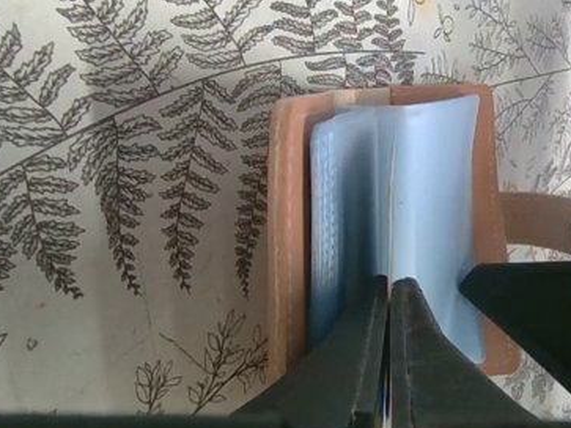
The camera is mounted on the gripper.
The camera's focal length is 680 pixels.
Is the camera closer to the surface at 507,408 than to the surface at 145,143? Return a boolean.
true
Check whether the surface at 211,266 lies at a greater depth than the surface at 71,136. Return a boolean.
true
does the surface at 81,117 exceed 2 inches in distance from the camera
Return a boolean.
true
